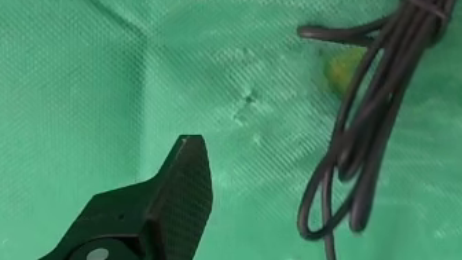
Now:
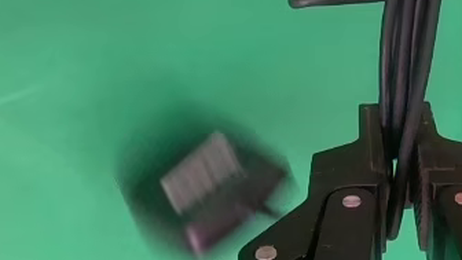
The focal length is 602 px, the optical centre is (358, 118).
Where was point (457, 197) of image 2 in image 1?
on the gripper
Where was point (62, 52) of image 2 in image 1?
out of view
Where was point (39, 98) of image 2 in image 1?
out of view
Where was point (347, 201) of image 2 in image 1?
on the gripper
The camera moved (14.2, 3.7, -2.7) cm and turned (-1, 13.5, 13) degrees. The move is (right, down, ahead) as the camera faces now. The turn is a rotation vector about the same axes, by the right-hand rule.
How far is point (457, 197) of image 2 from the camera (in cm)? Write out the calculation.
Match in image 1: it moves with the camera, so can't triangulate
Depth: about 11.5 cm
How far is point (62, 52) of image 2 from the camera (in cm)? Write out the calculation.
Match in image 1: out of view, so can't triangulate
Depth: about 24.9 cm
